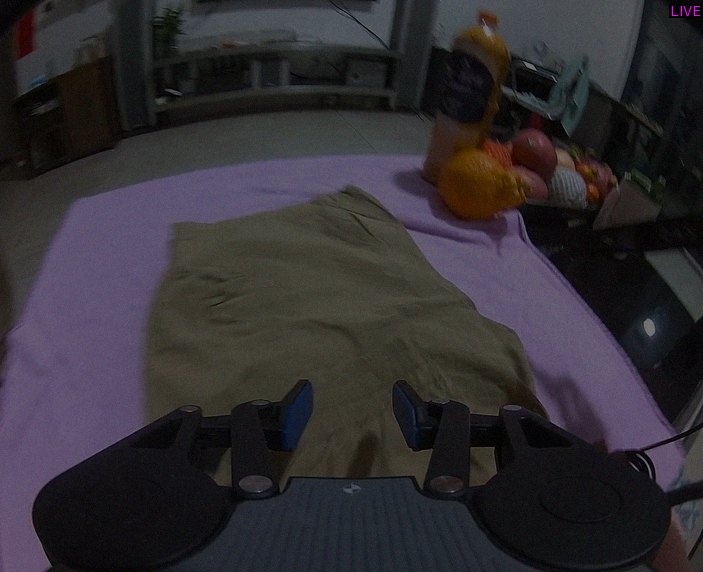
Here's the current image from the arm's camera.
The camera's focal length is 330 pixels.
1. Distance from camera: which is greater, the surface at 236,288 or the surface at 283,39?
The surface at 283,39.
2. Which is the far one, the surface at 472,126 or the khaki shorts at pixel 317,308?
The surface at 472,126.
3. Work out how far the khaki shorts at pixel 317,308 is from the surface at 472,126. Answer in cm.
~34.6 centimetres.
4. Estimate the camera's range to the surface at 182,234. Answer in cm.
~30.5 centimetres.
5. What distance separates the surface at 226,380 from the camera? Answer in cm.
~20.4 centimetres.
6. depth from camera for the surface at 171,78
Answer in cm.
~144.0 centimetres.
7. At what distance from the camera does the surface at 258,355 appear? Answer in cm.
~22.5 centimetres.
